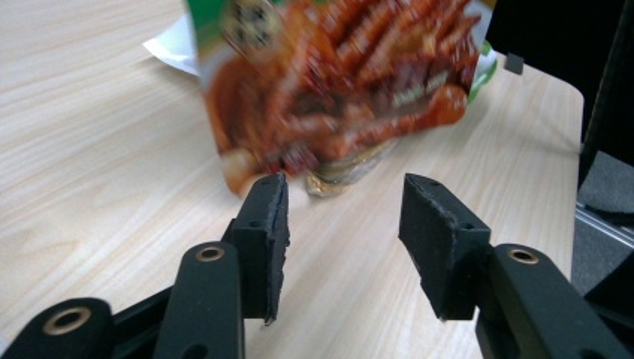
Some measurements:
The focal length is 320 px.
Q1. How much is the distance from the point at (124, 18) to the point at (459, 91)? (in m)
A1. 0.302 metres.

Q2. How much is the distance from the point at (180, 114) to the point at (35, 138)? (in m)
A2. 0.085 metres.

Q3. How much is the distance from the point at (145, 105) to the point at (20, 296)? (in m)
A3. 0.138 metres.

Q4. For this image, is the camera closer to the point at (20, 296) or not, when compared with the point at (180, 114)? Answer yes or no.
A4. Yes.

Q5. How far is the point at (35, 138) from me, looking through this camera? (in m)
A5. 0.196 metres.

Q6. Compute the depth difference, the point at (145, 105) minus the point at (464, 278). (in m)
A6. 0.155 metres.

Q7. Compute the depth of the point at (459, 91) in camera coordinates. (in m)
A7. 0.236 metres.

